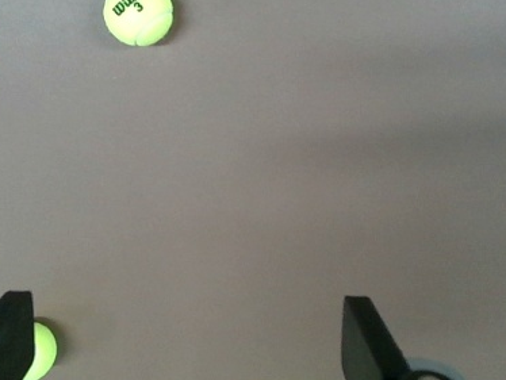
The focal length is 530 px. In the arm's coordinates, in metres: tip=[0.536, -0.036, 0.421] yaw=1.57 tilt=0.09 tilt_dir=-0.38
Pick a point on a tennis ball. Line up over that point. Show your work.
Tennis ball: at (138, 6)
Where the gripper would land: (225, 117)
Error right in the picture ~ -0.079 m
Error up in the picture ~ 0.118 m
Picture right, in the arm's axes = (cos(yaw), sin(yaw)) = (cos(1.57), sin(1.57)) = (0.001, 1.000)
Picture up, in the arm's axes = (-sin(yaw), cos(yaw)) = (-1.000, 0.001)
Move = error right * picture right + error up * picture up = -0.079 * (0.001, 1.000) + 0.118 * (-1.000, 0.001) = (-0.118, -0.079) m
New position = tip + move = (0.536, -0.036) + (-0.118, -0.079) = (0.418, -0.115) m
Distance to move = sqrt((-0.118)**2 + (-0.079)**2) = 0.142 m
Lined up before moving (within 0.02 m)? 0.142 >= 0.02, so no
